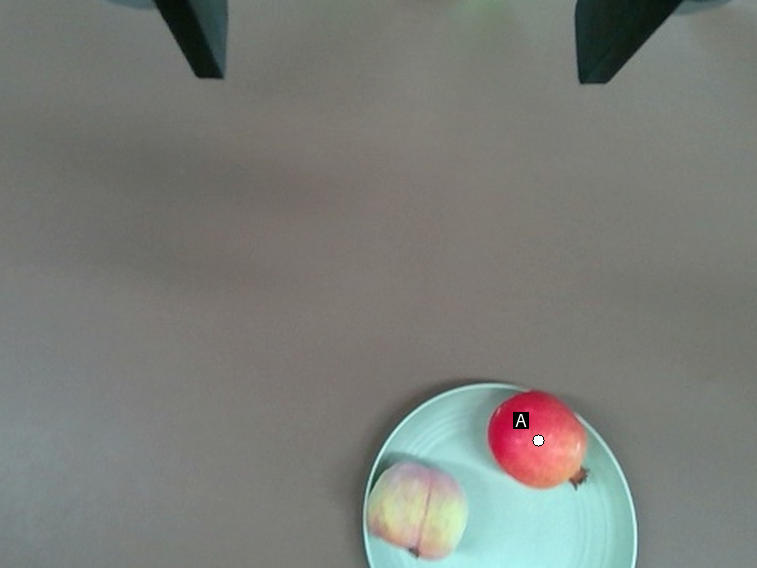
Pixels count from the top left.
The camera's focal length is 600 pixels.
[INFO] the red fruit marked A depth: 47.4 cm
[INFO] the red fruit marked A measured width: 8.0 cm
